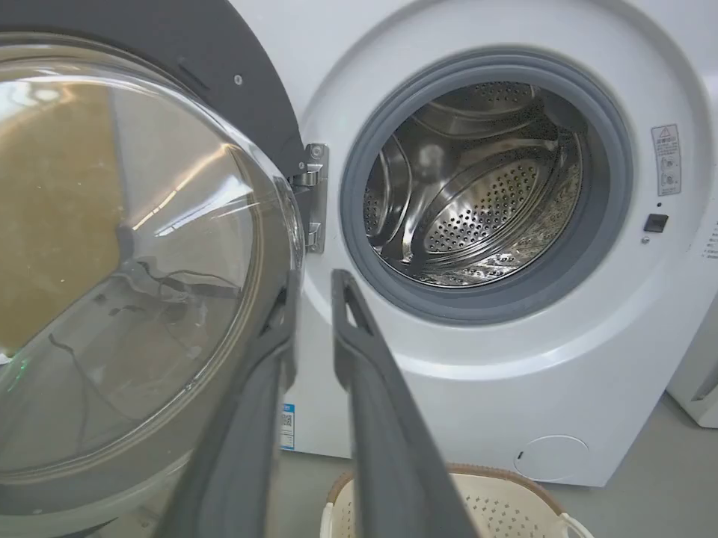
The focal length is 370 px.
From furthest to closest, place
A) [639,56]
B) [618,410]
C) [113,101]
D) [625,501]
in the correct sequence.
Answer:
[625,501] → [618,410] → [639,56] → [113,101]

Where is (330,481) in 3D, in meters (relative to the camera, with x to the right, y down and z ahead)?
(-0.049, 0.362, 0.619)

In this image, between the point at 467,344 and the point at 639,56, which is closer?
the point at 639,56

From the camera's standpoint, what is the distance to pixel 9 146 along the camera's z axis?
168 millimetres

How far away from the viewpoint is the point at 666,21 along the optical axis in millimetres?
350

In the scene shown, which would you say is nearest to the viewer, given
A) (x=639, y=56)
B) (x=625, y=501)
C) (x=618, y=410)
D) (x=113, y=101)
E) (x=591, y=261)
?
(x=113, y=101)

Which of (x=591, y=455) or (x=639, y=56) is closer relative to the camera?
(x=639, y=56)

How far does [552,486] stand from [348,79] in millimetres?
729

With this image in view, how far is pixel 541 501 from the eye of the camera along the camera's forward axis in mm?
480

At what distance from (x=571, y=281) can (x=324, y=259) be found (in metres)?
0.318

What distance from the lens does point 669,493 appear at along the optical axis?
2.184ft

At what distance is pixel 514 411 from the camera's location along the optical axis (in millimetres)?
564

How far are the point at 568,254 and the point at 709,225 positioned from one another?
0.475 feet

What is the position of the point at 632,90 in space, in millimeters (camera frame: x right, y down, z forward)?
(285, -186, 391)

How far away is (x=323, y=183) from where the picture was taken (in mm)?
439

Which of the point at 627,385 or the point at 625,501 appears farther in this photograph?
the point at 625,501

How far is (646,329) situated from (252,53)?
22.15 inches

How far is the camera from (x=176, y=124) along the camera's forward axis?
203 millimetres

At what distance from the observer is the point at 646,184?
433mm

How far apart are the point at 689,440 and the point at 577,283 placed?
1.946 feet

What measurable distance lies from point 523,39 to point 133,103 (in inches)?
14.72

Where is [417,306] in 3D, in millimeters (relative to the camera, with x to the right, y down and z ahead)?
(78, 53, 515)

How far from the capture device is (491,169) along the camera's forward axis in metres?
0.791
